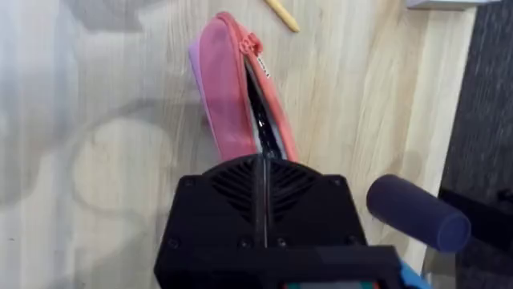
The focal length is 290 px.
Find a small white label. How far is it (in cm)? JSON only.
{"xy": [260, 61], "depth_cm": 29.3}
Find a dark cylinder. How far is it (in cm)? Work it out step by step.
Position in the image: (401, 204)
Opposite edges: (408, 234), (429, 193)
Apparent size = √((429 − 408)² + (234 − 193)²) = 46 px
Real size ≈ 6.2 cm
Distance from the camera = focal length × real size ÷ apparent size = 290 × 6.2 ÷ 46 = 39.1 cm
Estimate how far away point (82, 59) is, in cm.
32.5
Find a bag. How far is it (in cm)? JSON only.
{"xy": [250, 128], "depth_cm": 29.5}
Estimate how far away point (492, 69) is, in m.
1.549
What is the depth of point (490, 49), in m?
1.520
